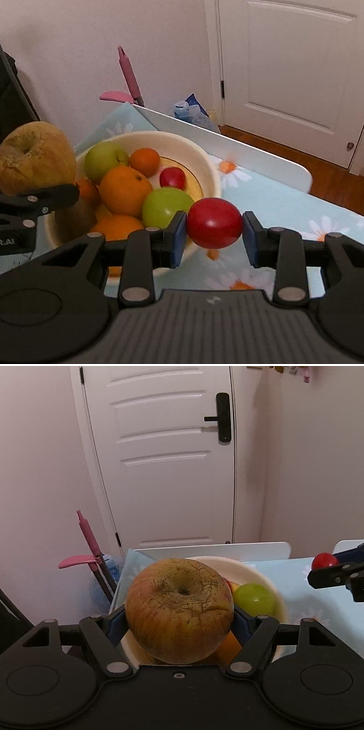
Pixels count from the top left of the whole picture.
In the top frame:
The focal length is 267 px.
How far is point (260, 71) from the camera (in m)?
1.22
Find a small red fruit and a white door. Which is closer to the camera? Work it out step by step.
Small red fruit: pixel (172, 177), depth: about 28.3 cm
White door: pixel (298, 42), depth: about 100.8 cm
Depths: 28.3 < 100.8
Closer to the camera: small red fruit
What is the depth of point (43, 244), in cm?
25.0
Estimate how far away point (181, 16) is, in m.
1.03
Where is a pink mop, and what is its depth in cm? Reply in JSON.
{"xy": [128, 78], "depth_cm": 50.3}
